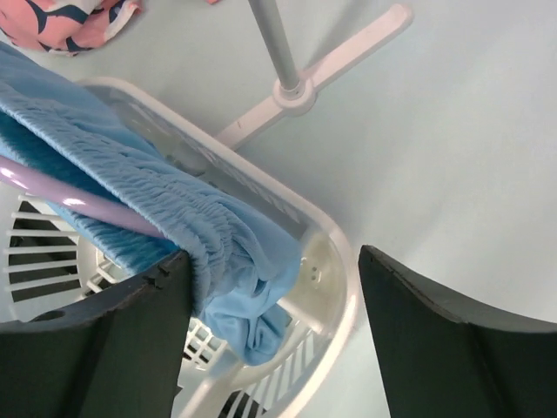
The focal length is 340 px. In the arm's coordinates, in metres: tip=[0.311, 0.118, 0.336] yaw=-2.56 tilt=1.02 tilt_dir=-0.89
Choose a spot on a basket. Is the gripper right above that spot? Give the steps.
Basket: at (53, 267)
Going straight down, the gripper lands at: (314, 251)
Error right in the image ≈ -0.353 m
Error up in the image ≈ -0.022 m
Image right, in the arm's axes = (cos(yaw), sin(yaw)) = (cos(-2.56), sin(-2.56)) = (-0.836, -0.549)
Image up, in the arm's axes = (-sin(yaw), cos(yaw)) = (0.549, -0.836)
Move = error right · image right + error up · image up = -0.353 · (-0.836, -0.549) + (-0.022) · (0.549, -0.836) = (0.283, 0.212) m
Target = tip + move = (0.311, 0.118) + (0.283, 0.212) = (0.594, 0.330) m
Distance to move = √(0.283² + 0.212²) = 0.354 m
Lined up (within 0.02 m)? 0.354 ≥ 0.02, so no
